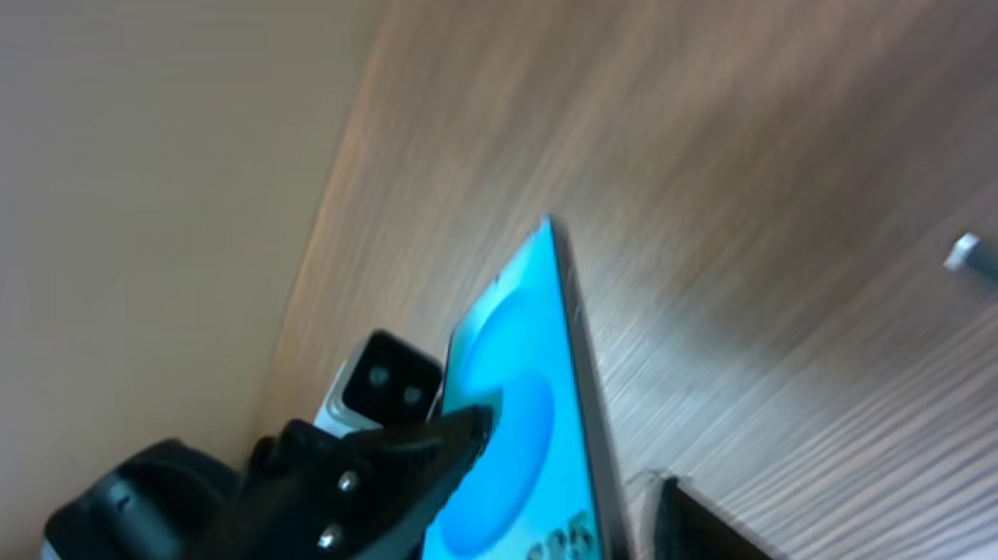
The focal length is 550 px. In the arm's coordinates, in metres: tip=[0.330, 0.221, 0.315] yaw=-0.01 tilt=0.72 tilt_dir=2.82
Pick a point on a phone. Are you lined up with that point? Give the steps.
Phone: pixel (525, 547)
Spot straight below the gripper: (565, 444)
Error right in the image ~ -0.002 m
Error up in the image ~ -0.020 m
Image right, in the arm's axes = (cos(yaw), sin(yaw)) = (cos(-0.01), sin(-0.01)) = (1.000, -0.010)
Image up, in the arm's axes = (-sin(yaw), cos(yaw)) = (0.010, 1.000)
Move = error right * image right + error up * image up = -0.002 * (1.000, -0.010) + (-0.020) * (0.010, 1.000) = (-0.002, -0.020) m
Goal = tip + move = (0.330, 0.221) + (-0.002, -0.020) = (0.328, 0.201) m
Distance to move = sqrt((-0.002)**2 + (-0.020)**2) = 0.02010 m
Lined up (within 0.02 m)? 0.02010 >= 0.02, so no
